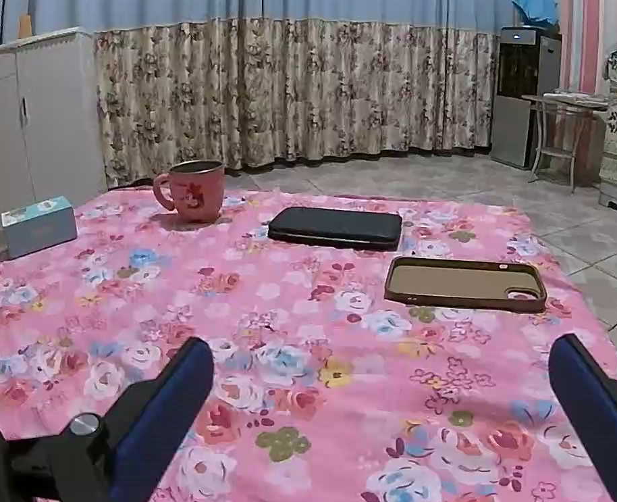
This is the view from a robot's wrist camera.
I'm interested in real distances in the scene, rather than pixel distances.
Length of the straight line joining the spot at <417, 347> and the spot at <303, 39>? I'd say 247.5 centimetres.
What's the camera's distance to the brown phone case located at <466, 284>? 37.0 centimetres, roughly.
which one closer to camera, the spot at <562, 274> or the spot at <512, 373>? Going with the spot at <512, 373>.
Tell me how far into the scene the spot at <352, 84> sits, measured from the camera. Estimated at 256.8 centimetres.
camera-to-spot at <616, 6> minus camera-to-spot at <417, 347>? Estimated 147.9 centimetres.
Depth estimate for the spot at <580, 328>, please. 29.1 centimetres from the camera.
How far off is the spot at <303, 39> from whoever took this picture? The camera is 234.3 centimetres from the spot at <303, 39>.
Can you estimate how far the spot at <580, 328> is from the brown phone case located at <466, 284>? Roughly 11.7 centimetres in a straight line.
